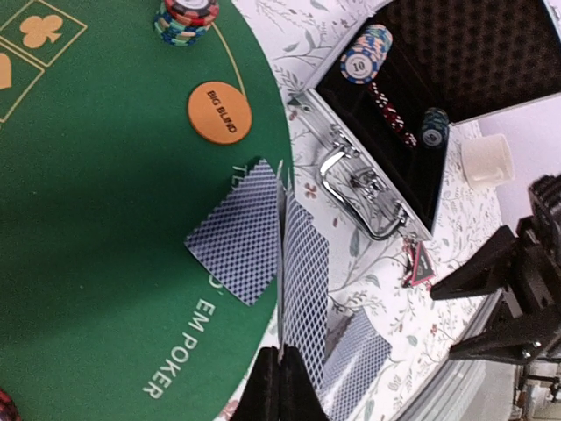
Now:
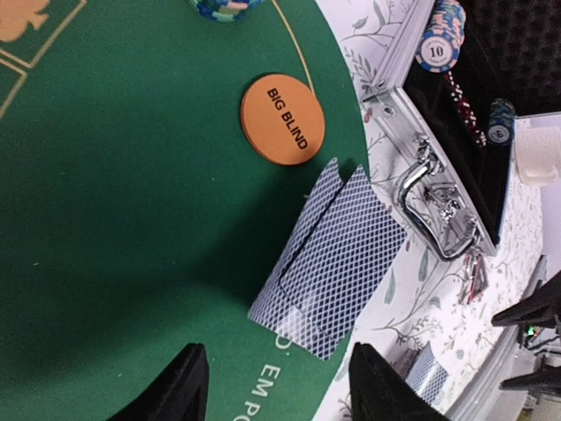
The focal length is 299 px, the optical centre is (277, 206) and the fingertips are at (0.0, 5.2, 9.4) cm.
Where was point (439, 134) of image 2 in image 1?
[353, 126]
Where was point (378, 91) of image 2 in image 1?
[297, 94]
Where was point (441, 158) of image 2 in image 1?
[355, 144]
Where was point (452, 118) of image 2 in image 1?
[379, 122]
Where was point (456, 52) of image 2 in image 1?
[376, 65]
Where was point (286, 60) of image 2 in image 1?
[224, 73]
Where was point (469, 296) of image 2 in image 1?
[411, 279]
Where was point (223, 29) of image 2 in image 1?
[179, 50]
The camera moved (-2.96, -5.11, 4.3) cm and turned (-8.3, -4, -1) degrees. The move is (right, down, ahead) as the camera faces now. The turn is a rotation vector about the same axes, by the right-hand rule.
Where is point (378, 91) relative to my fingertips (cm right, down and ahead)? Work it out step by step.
In image 1: (297, 94)
Lens distortion: too large to triangulate
Estimated depth ≈ 17.2 cm
Right of the camera ≈ 6.3 cm
Down from the camera ≈ -7.3 cm
Offset = (right, down, depth) − fingertips = (6.3, -7.3, 17.2) − (0.0, 5.2, 9.4) = (6.3, -12.5, 7.8) cm
Between the fingers? no
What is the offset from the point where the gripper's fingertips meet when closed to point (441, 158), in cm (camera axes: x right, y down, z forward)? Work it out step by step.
In image 1: (355, 144)
Lens distortion: significant, but it mostly cancels in the depth
Corrected for the turn = (355, 144) rotated by (8.3, 4, 1) degrees = (383, 97)
Disparity in y = 97 − 158 = -61 px
Pixels from centre = 97 − 206 = -109 px
Depth = (focal length × move down − pixels from centre × move ahead) / disparity = (299 × (-5.11) − (-109) × 4.3) / (-61) = (-1527.89 − (-468.7)) / (-61) = -1059.19 / (-61) = 17.4 cm
Right of the camera ≈ 10.7 cm
Down from the camera ≈ -3.2 cm
Offset = (right, down, depth) − fingertips = (10.7, -3.2, 17.4) − (0.0, 5.2, 9.4) = (10.7, -8.4, 8.0) cm
Between the fingers? no
